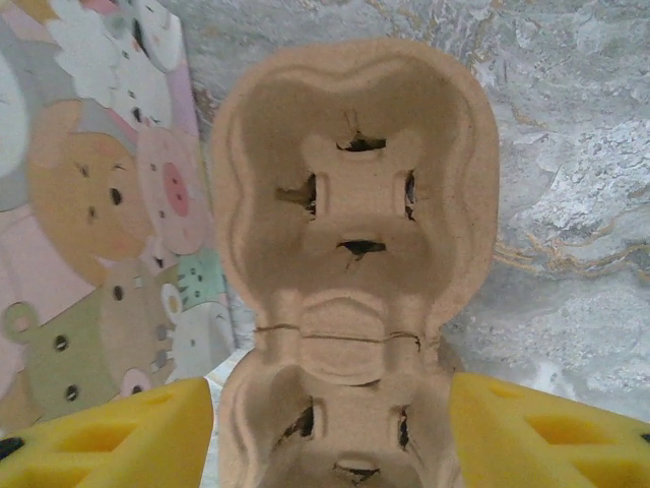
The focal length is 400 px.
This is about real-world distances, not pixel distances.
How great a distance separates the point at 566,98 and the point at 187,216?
207 mm

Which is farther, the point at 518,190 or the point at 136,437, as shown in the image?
the point at 518,190

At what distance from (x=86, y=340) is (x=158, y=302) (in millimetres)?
44

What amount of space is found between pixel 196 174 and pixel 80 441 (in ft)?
0.61

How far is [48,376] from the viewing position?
0.413 feet

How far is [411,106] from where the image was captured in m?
0.16

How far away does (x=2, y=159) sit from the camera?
4.74 inches

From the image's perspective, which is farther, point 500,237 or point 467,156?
point 500,237

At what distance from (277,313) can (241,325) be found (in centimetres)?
9.8

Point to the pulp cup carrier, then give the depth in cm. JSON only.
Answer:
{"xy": [355, 203], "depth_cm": 18.4}

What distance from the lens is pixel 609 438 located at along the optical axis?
0.06m

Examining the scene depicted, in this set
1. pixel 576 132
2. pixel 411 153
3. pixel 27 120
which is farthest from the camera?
pixel 576 132

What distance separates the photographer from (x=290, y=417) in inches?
7.28

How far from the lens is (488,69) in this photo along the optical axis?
8.08 inches

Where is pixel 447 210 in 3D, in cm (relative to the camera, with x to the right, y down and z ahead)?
(4.2, -1.2, 13.9)

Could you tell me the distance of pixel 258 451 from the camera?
0.16m

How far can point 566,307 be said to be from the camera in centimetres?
20.6

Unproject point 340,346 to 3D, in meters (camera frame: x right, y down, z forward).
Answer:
(0.005, 0.038, 0.148)
